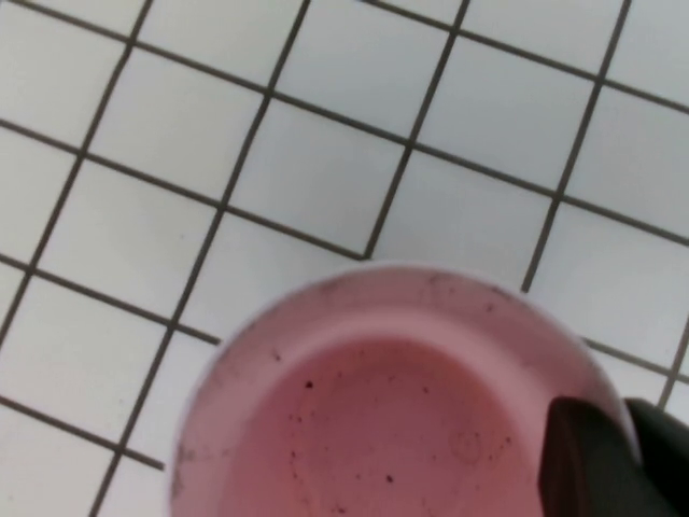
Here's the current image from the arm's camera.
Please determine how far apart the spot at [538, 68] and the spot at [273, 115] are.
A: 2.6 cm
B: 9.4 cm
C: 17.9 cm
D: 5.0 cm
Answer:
B: 9.4 cm
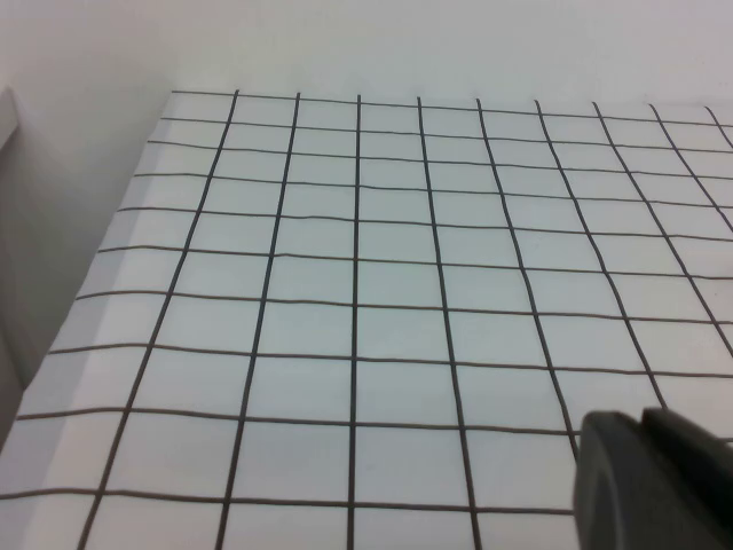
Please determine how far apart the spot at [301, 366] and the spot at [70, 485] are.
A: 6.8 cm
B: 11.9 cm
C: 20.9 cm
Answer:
B: 11.9 cm
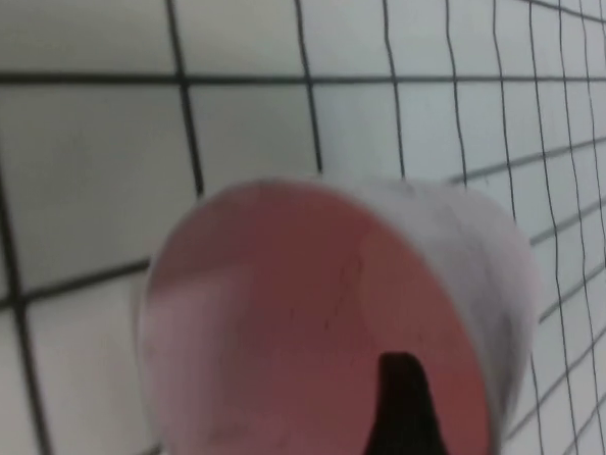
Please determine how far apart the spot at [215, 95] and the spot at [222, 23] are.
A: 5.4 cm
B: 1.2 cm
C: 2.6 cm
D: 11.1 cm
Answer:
C: 2.6 cm
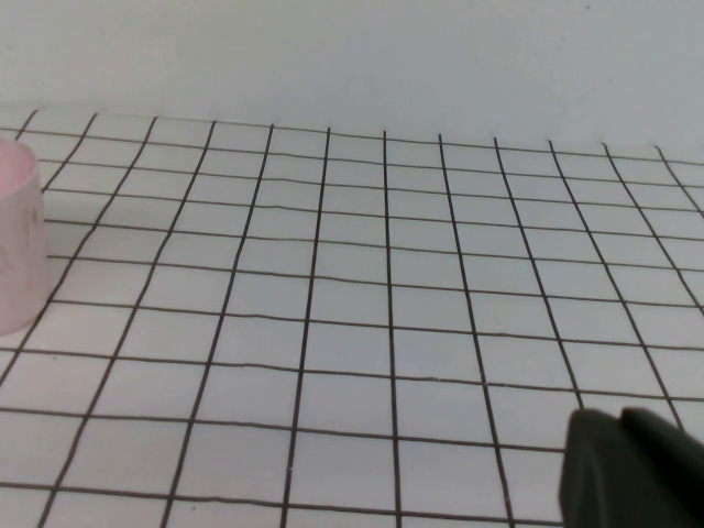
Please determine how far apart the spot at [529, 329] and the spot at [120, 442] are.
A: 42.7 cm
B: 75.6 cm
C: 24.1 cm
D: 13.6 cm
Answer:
C: 24.1 cm
